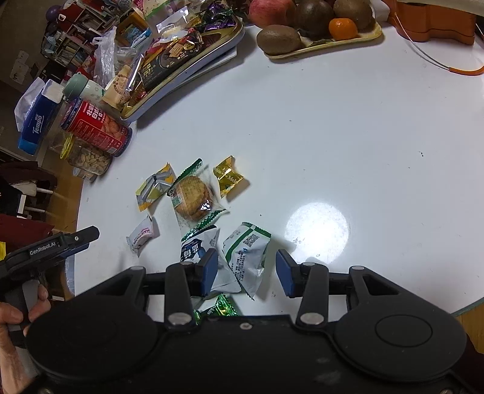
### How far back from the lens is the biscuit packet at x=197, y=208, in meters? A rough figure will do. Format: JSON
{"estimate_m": 0.26}

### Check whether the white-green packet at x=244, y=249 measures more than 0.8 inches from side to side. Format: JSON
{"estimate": true}

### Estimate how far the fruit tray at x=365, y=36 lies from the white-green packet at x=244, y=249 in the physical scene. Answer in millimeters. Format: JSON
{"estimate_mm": 335}

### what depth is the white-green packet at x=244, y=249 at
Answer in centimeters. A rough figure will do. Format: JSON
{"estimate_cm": 20}

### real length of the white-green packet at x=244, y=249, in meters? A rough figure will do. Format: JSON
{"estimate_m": 0.06}

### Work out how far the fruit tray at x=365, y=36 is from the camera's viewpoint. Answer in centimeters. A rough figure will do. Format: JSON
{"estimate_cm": 23}

